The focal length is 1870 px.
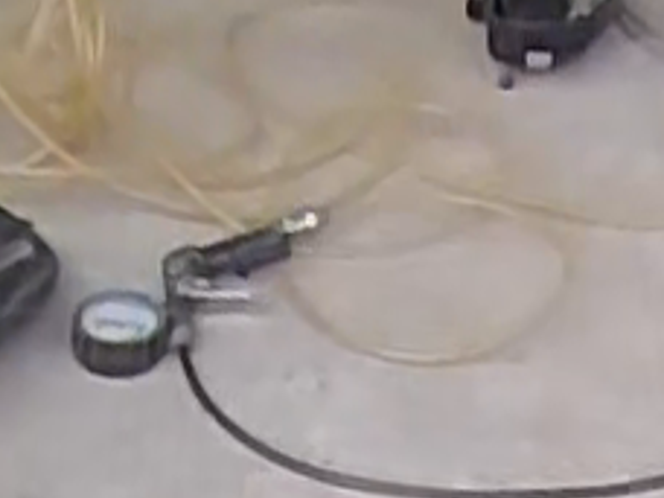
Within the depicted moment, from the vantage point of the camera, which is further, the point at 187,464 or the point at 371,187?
the point at 371,187

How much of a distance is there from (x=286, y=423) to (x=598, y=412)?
0.228 metres

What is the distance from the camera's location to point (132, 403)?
1.308 m

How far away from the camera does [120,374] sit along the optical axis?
4.375 ft

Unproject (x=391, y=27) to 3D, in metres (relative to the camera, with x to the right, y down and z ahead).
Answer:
(0.052, -0.194, 1.641)

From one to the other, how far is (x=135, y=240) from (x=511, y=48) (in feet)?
1.266

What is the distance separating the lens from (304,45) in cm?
160.5

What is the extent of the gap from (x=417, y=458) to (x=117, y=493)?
211 mm

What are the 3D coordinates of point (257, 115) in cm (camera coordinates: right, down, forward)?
(-6.5, -11.8, 164.4)

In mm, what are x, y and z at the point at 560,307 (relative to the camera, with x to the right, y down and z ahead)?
(172, 44, 1406)

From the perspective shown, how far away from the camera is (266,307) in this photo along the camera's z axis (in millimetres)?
1407

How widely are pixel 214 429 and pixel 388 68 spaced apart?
1.451ft

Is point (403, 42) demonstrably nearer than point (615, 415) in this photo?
No

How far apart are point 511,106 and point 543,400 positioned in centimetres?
33.7

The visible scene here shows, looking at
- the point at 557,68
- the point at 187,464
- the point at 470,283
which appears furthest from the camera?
the point at 557,68

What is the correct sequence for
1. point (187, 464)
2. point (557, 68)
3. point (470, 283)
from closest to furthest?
point (187, 464)
point (470, 283)
point (557, 68)

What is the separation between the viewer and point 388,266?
4.751 feet

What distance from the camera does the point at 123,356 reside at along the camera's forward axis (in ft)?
4.389

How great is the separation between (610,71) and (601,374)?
36.2cm

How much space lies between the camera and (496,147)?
155.1 centimetres

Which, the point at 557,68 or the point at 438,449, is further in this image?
the point at 557,68

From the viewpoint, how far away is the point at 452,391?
134.7 centimetres

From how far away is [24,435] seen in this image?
1.243 meters
